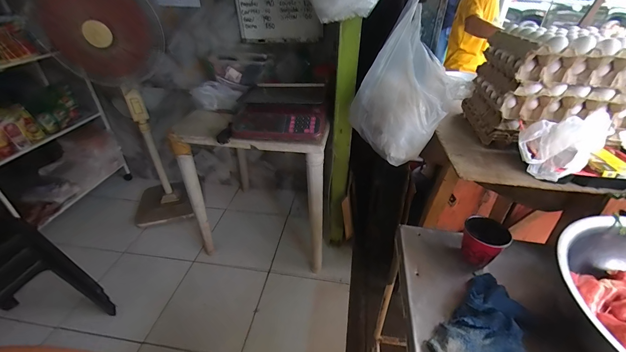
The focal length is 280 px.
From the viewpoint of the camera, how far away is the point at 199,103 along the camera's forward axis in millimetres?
1214

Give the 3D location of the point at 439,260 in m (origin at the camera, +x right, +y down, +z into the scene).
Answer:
(0.281, 0.186, 0.624)

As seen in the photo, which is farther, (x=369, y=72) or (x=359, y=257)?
(x=359, y=257)

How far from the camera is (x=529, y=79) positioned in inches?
25.07

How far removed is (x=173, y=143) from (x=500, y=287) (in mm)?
1061

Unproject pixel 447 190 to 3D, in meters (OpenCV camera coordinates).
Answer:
(0.445, 0.047, 0.934)

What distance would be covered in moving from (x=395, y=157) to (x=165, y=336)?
1100 millimetres

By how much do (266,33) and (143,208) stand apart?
47.69 inches

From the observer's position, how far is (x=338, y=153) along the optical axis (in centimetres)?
118.2

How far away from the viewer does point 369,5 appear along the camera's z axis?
752mm

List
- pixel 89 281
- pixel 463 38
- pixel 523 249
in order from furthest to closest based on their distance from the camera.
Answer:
pixel 463 38, pixel 89 281, pixel 523 249

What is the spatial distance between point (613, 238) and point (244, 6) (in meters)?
1.445

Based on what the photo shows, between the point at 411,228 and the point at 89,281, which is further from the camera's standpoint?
the point at 89,281

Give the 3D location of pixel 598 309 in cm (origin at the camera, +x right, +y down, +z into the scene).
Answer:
(45.9, 21.5, 45.3)

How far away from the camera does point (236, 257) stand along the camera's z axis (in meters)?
1.405

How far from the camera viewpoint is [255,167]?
1.767 m

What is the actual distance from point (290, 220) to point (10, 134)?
1395 millimetres

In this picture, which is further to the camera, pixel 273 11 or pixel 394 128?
pixel 273 11

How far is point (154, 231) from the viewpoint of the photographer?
1582 millimetres

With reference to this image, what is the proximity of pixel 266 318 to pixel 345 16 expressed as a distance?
3.806 ft

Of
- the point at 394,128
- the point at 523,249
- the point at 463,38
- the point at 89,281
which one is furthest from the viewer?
the point at 463,38

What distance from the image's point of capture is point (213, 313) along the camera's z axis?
117.9 cm

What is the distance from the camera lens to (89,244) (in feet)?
5.023
